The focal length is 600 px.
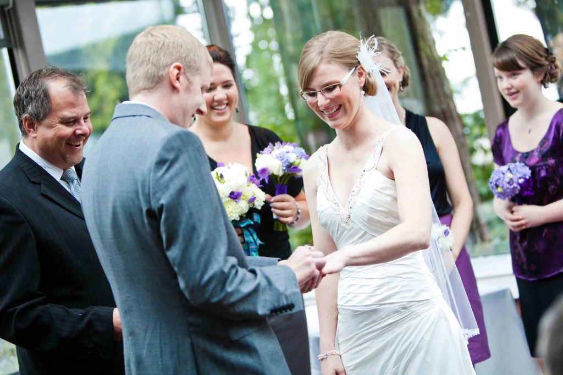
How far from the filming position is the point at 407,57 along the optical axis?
16.6ft

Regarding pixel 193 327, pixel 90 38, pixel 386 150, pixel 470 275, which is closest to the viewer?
pixel 193 327

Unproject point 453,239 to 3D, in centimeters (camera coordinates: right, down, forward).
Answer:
(88, 27, 307)

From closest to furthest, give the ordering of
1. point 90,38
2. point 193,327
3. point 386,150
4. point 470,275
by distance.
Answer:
point 193,327
point 386,150
point 470,275
point 90,38

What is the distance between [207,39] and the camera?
16.6 feet

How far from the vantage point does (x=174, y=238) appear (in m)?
1.53

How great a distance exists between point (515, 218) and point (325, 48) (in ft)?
5.69

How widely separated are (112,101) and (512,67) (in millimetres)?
2869

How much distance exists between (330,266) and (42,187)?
1.12m

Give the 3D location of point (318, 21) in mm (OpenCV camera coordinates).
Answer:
(313, -1424, 5141)

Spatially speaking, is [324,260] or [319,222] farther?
[319,222]

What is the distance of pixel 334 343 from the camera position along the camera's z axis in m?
2.32

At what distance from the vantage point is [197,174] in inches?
61.2

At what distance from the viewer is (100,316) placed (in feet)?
6.80

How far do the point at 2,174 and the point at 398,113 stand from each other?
2.07 meters

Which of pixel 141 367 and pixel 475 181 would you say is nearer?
pixel 141 367

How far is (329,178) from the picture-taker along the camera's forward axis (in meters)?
2.39

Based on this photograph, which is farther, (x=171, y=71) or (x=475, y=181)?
(x=475, y=181)

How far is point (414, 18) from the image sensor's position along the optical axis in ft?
16.4

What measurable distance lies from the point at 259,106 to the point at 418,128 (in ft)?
7.08

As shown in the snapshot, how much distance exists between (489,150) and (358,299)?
3233 mm

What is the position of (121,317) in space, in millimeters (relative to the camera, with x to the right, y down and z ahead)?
(-453, 369, 1704)

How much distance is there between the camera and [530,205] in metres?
3.34
